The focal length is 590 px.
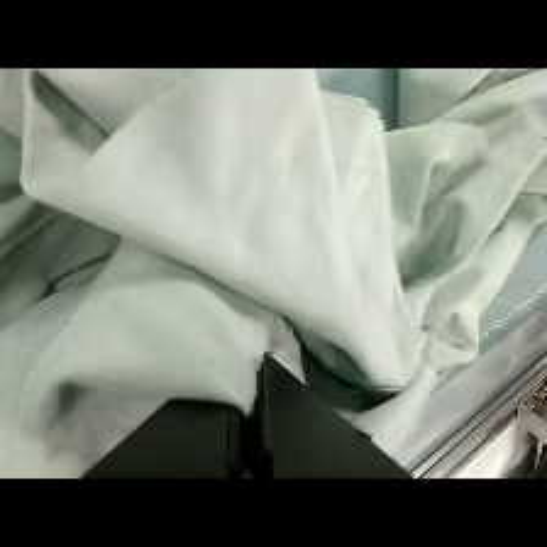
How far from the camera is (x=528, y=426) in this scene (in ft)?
1.64

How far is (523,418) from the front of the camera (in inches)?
19.47

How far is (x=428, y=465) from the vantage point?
0.41 meters

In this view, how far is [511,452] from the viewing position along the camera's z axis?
50.8 centimetres

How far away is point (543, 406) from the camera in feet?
1.64

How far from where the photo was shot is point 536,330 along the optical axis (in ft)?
1.57

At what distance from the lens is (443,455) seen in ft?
1.40

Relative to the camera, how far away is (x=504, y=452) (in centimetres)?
49.6
